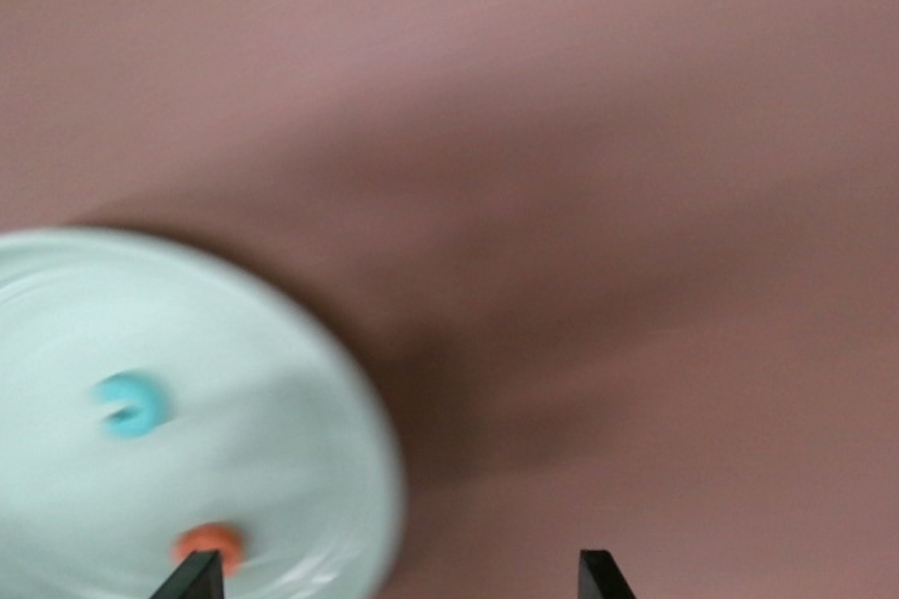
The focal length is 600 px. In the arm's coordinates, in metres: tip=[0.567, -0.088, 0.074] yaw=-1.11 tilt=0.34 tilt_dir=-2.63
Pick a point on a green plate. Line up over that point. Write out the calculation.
Green plate: pixel (328, 422)
Where the gripper would land: (409, 409)
Error right in the picture: about -0.030 m
Error up in the picture: about 0.003 m
Picture right, in the arm's axes = (cos(yaw), sin(yaw)) = (cos(-1.11), sin(-1.11)) = (0.445, -0.896)
Picture up, in the arm's axes = (-sin(yaw), cos(yaw)) = (0.896, 0.445)
Move = error right * picture right + error up * picture up = -0.030 * (0.445, -0.896) + 0.003 * (0.896, 0.445) = (-0.011, 0.028) m
New position = tip + move = (0.567, -0.088) + (-0.011, 0.028) = (0.556, -0.060) m
Length of the move = sqrt((-0.011)^2 + 0.028^2) = 0.030 m
Lined up before the move (within 0.02 m)? 0.030 >= 0.02, so no
